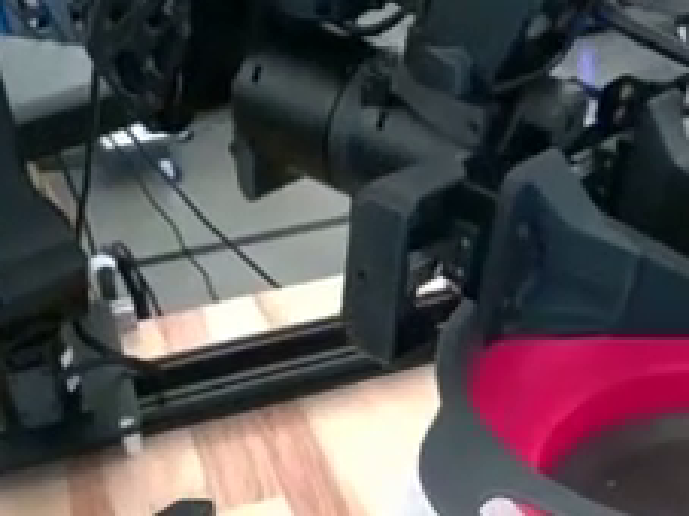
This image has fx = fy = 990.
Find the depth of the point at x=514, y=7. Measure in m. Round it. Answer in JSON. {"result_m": 0.31}
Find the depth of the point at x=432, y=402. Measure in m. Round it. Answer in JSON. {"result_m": 0.70}
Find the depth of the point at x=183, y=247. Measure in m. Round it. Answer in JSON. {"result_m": 3.09}
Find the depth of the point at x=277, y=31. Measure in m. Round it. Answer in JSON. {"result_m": 0.37}
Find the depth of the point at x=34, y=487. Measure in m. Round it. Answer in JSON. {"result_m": 0.65}
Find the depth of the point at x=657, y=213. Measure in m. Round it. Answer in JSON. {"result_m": 0.34}
